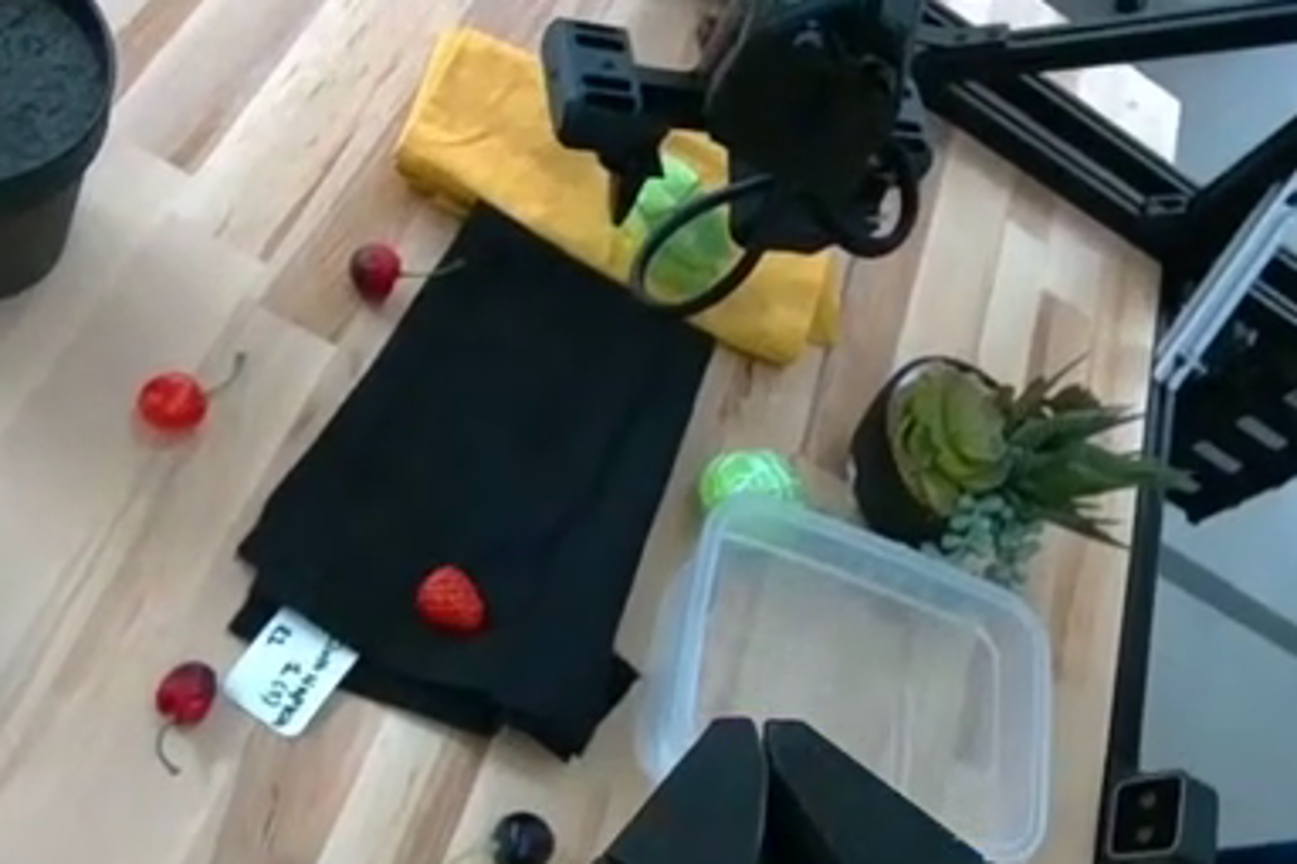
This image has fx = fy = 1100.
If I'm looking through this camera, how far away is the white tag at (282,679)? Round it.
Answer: Around 17 in
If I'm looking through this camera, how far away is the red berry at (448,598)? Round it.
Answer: Around 18 in
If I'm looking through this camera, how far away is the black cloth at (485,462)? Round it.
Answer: Around 19 in
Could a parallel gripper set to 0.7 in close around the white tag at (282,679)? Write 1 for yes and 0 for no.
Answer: 0
